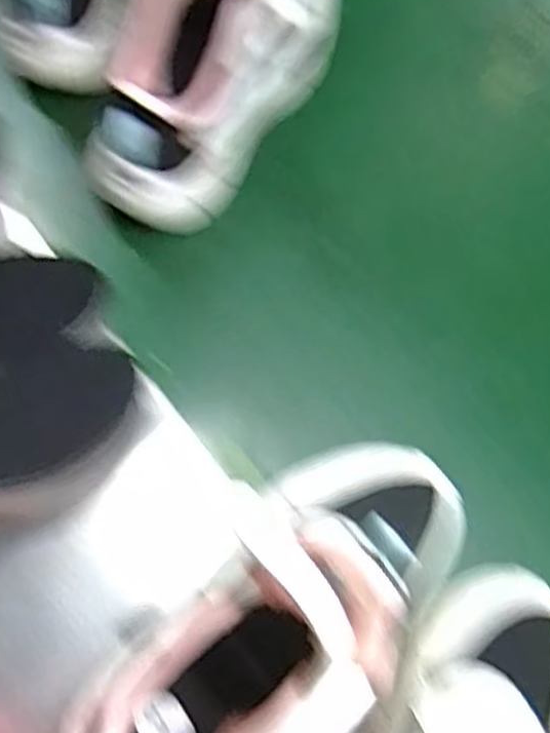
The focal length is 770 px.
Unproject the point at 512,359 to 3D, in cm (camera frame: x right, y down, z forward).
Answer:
(18.0, -0.3, 63.9)

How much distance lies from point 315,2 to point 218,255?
0.631 feet

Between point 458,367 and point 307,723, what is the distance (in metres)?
0.295

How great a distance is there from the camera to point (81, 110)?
0.601 meters

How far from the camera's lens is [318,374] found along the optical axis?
0.630 metres

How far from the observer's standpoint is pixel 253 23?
1.814 feet

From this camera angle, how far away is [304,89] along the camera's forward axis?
60.8 cm

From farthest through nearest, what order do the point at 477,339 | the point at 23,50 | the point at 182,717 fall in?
the point at 477,339 → the point at 23,50 → the point at 182,717

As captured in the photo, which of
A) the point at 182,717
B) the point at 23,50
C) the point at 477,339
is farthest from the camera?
the point at 477,339

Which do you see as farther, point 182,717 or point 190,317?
point 190,317

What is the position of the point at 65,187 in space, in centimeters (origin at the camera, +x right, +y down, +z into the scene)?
(-17.6, -14.9, 64.2)

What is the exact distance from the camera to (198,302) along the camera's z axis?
60.4 cm

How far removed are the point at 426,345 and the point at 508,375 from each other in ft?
0.225

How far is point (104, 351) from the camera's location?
0.446 m

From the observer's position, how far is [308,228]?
0.603 m

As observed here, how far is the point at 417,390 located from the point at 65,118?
351 millimetres

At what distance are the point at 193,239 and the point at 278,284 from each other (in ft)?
0.243

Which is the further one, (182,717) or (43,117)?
(43,117)

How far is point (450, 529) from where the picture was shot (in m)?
0.450

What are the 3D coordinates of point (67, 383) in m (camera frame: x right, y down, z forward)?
(-0.121, 0.010, 0.437)

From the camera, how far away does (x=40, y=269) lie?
461mm

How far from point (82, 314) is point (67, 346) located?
2.1 centimetres
